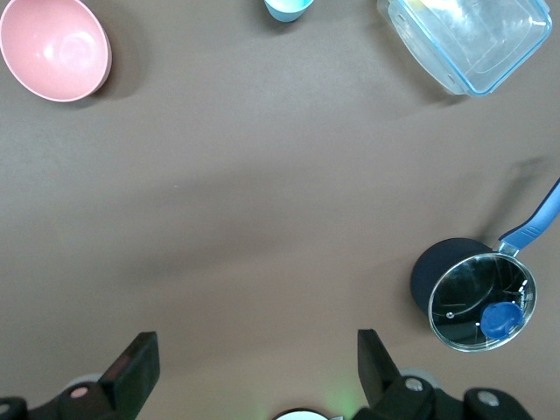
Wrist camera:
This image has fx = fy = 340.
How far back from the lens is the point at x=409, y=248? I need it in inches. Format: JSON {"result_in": 22.9}
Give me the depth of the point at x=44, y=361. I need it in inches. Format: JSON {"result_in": 24.1}
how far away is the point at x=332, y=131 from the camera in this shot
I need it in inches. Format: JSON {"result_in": 20.8}
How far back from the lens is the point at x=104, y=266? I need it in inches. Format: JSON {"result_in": 22.5}
